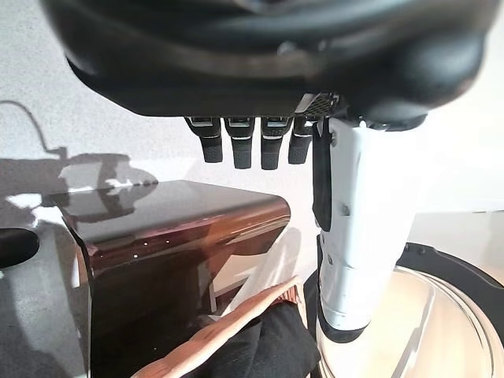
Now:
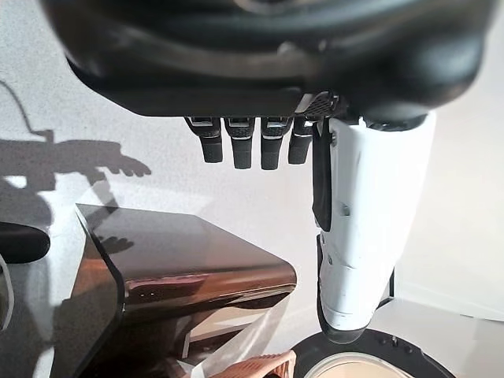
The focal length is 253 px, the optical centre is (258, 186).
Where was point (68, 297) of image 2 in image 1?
[78, 285]
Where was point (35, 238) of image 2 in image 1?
[20, 237]
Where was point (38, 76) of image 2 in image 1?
out of view
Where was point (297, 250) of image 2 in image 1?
[298, 189]
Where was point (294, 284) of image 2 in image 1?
[288, 216]
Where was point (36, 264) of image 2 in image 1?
[32, 261]
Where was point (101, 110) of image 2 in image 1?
[40, 89]
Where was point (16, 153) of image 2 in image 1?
out of view
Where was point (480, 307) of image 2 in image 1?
[492, 201]
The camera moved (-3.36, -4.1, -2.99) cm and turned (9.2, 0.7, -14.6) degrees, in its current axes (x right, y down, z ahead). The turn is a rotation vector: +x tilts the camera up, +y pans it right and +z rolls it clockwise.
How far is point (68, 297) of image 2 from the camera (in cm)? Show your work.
Same point in image 1: (78, 285)
Lens distortion: small
Without the rotation = (78, 285) rotated by (-9.2, -0.7, 14.6) degrees = (35, 281)
Parallax in x = 35 − 68 = -33 px
Pixels from centre = 35 − 258 = -223 px
Depth = (focal length × move right − pixels from centre × move ahead) ÷ parallax = (253 × (-3.36) − (-223) × (-2.99)) ÷ (-33) = (-850.08 − 666.77) ÷ (-33) = -1516.85 ÷ (-33) = 46.0 cm
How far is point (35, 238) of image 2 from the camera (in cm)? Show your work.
Same point in image 1: (20, 237)
Lens distortion: small
Without the rotation = (20, 237) rotated by (-9.2, -0.7, 14.6) degrees = (-3, 215)
Parallax in x = -3 − 35 = -38 px
Pixels from centre = -3 − 258 = -261 px
Depth = (focal length × move right − pixels from centre × move ahead) ÷ parallax = (253 × (-3.36) − (-261) × (-2.99)) ÷ (-38) = (-850.08 − 780.39) ÷ (-38) = -1630.47 ÷ (-38) = 42.9 cm
